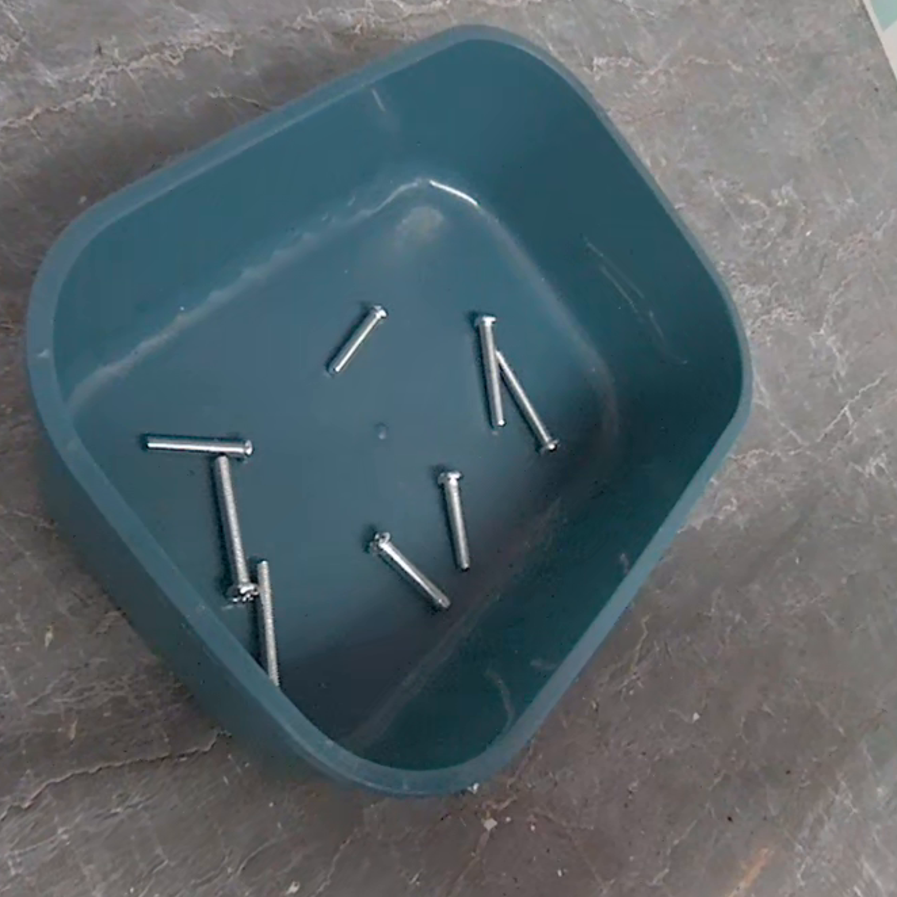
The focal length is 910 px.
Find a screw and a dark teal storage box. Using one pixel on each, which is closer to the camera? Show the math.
Screw: pixel (226, 497), depth ≈ 27.7 cm
Dark teal storage box: pixel (443, 193), depth ≈ 36.6 cm
Comparison: 27.7 < 36.6
Closer to the camera: screw
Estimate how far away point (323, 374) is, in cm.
31.3
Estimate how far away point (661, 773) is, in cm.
34.5
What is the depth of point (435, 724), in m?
0.265
